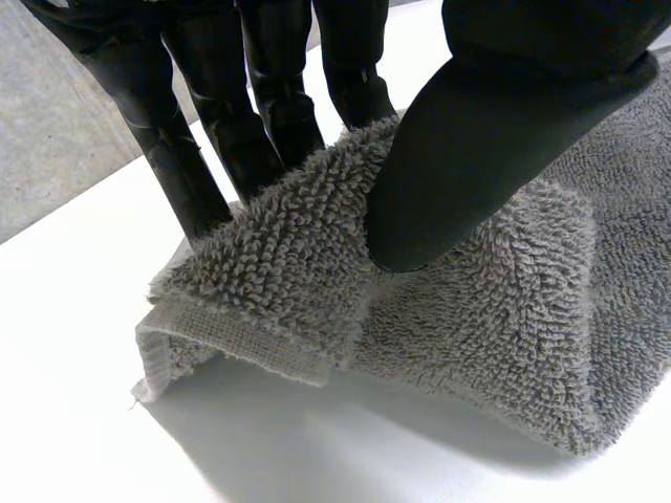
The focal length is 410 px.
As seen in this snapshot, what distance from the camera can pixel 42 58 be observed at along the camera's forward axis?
0.565m

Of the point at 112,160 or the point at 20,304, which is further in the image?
the point at 112,160

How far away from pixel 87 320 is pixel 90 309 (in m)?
0.014

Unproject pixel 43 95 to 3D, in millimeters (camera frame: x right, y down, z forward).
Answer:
(-413, -225, 575)

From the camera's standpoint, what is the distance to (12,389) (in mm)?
308

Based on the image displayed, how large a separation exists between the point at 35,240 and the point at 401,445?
523 millimetres

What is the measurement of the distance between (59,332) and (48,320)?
0.029 metres

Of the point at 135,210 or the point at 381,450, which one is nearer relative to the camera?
the point at 381,450

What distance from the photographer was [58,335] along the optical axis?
0.347 meters

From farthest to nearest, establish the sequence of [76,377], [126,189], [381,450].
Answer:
[126,189]
[76,377]
[381,450]

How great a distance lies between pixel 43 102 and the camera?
57.7 centimetres

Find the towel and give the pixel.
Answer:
(316, 272)

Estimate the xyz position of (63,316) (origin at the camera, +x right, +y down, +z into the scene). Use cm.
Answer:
(-24.6, 5.6, 36.7)

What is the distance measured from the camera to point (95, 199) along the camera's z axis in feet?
1.871

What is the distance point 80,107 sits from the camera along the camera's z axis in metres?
0.609

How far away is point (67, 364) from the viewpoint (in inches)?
12.44

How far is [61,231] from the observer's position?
518 mm

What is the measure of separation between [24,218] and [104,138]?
0.164 metres
